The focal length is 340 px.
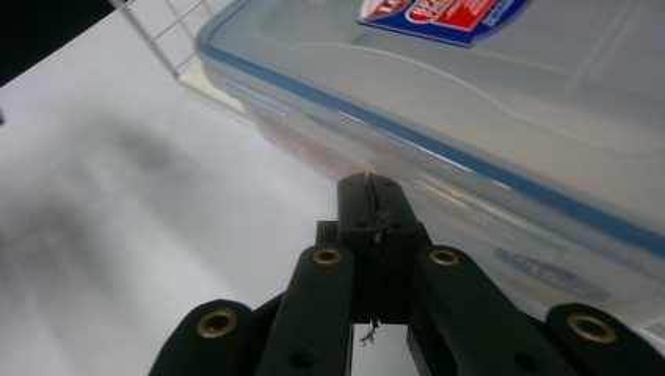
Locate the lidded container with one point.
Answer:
(486, 118)

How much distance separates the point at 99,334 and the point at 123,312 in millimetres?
14

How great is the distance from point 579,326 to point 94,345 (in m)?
0.21

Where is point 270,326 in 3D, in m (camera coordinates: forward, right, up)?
(0.067, -0.012, -0.028)

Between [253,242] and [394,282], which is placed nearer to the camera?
[394,282]

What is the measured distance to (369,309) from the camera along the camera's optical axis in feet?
0.27

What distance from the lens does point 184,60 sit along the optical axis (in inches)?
11.85

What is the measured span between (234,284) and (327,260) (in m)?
0.11

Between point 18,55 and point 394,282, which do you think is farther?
point 18,55

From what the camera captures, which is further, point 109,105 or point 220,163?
point 109,105

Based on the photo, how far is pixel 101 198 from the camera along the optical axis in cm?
23.1

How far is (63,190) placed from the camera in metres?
0.24

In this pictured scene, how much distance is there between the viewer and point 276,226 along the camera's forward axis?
7.25 inches

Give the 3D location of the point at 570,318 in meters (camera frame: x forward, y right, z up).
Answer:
(0.061, 0.043, -0.024)

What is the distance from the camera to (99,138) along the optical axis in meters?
0.27

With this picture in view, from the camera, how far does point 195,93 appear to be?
26.5 centimetres

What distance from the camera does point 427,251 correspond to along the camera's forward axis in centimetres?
7.7

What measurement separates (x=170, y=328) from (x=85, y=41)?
37.5cm
